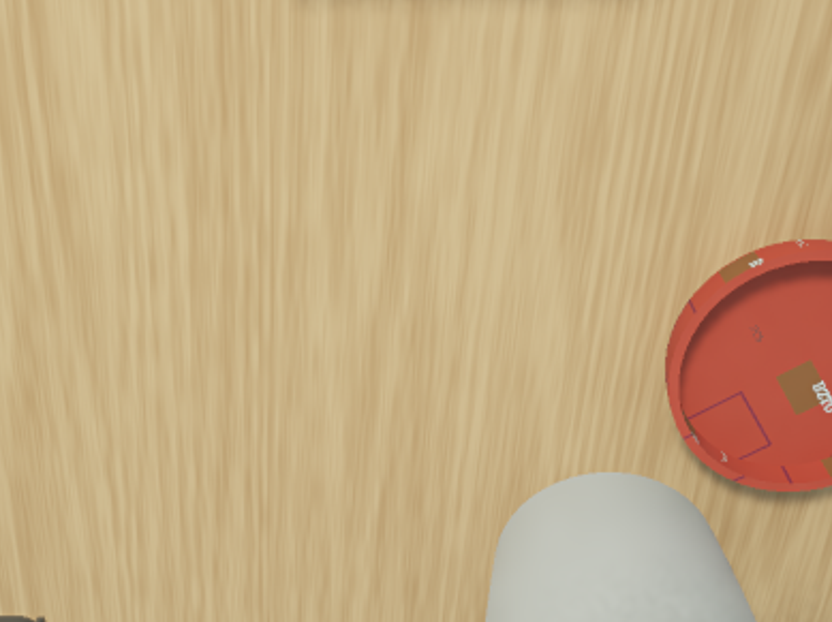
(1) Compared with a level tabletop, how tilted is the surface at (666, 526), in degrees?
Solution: around 86 degrees
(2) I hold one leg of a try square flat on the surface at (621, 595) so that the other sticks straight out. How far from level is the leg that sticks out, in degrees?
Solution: around 1 degree
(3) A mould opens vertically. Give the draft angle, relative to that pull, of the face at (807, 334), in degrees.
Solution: around 90 degrees
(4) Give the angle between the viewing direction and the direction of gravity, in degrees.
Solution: around 22 degrees
